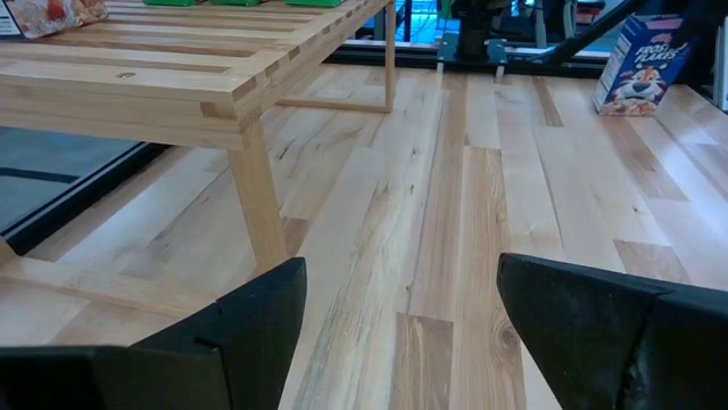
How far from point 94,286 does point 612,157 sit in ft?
1.808

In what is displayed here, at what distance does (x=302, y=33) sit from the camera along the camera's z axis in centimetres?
22.5

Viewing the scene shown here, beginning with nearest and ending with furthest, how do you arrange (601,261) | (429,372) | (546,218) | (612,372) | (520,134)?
(612,372)
(429,372)
(601,261)
(546,218)
(520,134)

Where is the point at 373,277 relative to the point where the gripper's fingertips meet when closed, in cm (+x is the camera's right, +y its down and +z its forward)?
(-0.5, 3.6, 18.8)

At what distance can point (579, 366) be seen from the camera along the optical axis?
0.071 metres

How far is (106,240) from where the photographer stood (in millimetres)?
336

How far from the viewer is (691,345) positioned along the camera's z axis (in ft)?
0.157

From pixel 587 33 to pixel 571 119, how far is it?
238 millimetres

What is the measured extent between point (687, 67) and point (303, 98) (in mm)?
658

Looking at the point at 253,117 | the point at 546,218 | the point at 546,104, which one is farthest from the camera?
the point at 546,104

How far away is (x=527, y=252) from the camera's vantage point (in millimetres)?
318

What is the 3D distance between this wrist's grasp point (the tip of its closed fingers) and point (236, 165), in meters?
0.104

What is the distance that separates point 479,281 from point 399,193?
13.4cm

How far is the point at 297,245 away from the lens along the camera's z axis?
0.327m

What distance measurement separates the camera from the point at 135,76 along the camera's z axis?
163 mm

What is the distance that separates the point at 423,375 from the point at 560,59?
66.1cm

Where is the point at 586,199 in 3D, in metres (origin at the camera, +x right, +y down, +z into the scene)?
(0.225, -0.009, 0.376)

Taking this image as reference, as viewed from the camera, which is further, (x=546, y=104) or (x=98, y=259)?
(x=546, y=104)

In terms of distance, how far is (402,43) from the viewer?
0.779m

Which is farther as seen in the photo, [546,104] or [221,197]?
[546,104]

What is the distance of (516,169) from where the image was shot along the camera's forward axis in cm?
42.3

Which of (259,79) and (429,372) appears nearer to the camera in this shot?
(259,79)

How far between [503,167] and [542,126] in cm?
13.5

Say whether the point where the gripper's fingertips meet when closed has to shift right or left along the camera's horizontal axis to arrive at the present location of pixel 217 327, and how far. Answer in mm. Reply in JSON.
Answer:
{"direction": "left", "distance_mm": 37}

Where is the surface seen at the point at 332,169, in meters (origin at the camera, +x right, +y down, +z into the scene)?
(-0.040, -0.046, 0.427)

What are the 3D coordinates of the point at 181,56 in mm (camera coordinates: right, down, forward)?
(-96, -79, 189)

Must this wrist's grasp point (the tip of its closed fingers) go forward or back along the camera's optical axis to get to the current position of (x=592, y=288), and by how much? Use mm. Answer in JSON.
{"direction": "back", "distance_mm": 40}
